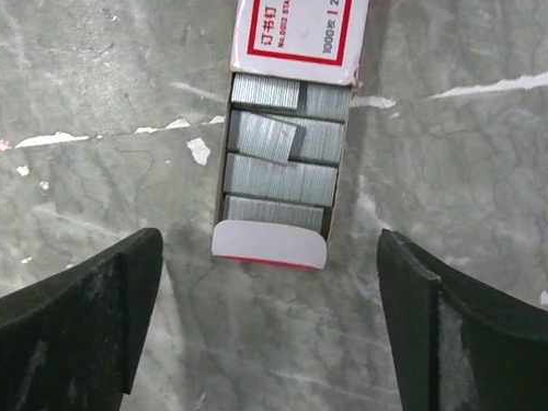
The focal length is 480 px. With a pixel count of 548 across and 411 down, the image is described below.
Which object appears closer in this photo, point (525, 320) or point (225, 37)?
point (525, 320)

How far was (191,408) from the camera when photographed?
169 mm

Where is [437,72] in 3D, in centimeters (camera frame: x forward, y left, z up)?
(14.4, -5.1, 4.1)

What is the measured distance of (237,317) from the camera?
162mm

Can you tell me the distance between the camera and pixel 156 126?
15.4 centimetres

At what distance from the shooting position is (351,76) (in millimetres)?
130

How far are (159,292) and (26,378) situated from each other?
8.6 cm

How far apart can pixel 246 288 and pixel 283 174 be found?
4.1 cm

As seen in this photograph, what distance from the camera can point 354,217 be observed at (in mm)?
153

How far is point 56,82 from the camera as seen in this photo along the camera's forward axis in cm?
15.4

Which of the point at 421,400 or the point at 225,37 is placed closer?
the point at 421,400

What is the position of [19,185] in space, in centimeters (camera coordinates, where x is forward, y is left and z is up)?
(16.1, 8.5, 0.7)

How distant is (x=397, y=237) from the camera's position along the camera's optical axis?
0.435ft

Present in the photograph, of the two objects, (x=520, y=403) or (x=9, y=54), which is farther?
(x=9, y=54)

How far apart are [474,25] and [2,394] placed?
14.7cm

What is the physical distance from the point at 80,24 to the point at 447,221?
0.438 ft

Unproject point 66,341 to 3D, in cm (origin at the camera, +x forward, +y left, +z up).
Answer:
(9.0, 3.8, -2.5)

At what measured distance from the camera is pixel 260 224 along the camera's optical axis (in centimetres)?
14.2

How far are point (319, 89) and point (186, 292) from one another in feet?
0.261

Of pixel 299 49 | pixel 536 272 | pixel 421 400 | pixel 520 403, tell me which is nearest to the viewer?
pixel 520 403

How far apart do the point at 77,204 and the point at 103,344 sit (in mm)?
68

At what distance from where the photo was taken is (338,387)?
0.163m

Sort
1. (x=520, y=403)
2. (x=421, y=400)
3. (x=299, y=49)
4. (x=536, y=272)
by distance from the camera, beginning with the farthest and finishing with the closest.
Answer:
(x=536, y=272) > (x=299, y=49) > (x=421, y=400) > (x=520, y=403)
